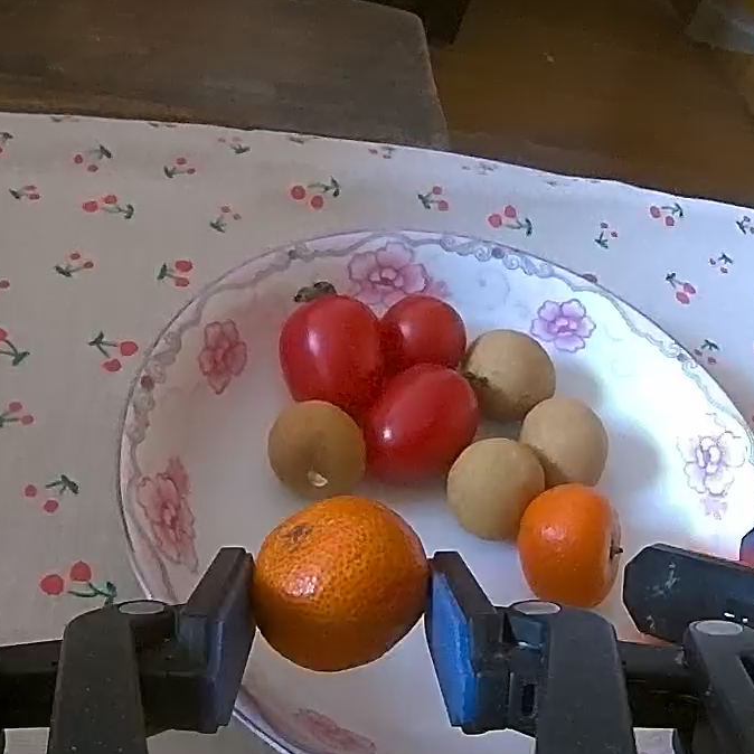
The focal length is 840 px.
<question>Would sliding the wooden stool located at (172, 47) leftward in the image start closing the horizontal gap to the orange located at (338, 585)?</question>
<answer>No</answer>
<question>After a horizontal flip of the image, would the orange located at (338, 585) sit on the right side of the wooden stool located at (172, 47)?</question>
<answer>No</answer>
<question>Sorting objects by depth in ascending order, with depth measured from the camera, which comes first, the wooden stool located at (172, 47) or the orange located at (338, 585)?</question>
<answer>The orange</answer>
<question>Scanning sideways across the image, starting from which edge, left or right, would the white floral plate located at (642, 339) turn up later?</question>
<answer>Left</answer>
